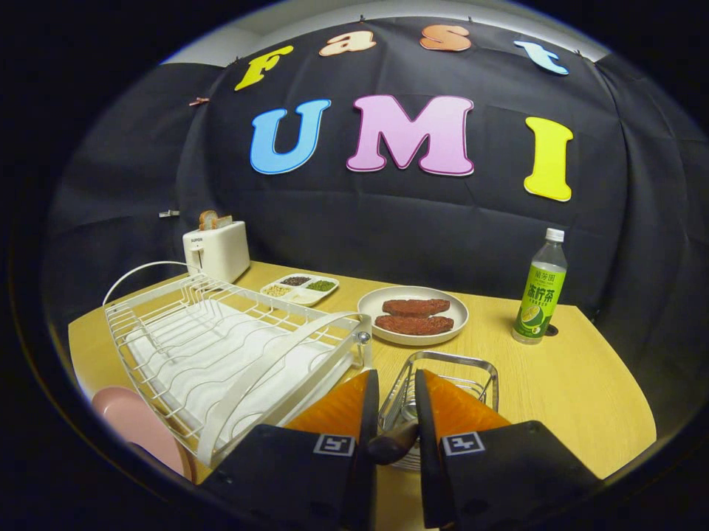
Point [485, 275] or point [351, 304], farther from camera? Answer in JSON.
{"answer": "point [485, 275]"}
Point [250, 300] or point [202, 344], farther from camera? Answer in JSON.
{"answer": "point [250, 300]"}
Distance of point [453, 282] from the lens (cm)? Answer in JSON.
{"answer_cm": 61.6}
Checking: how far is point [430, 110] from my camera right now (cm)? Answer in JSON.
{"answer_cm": 50.9}
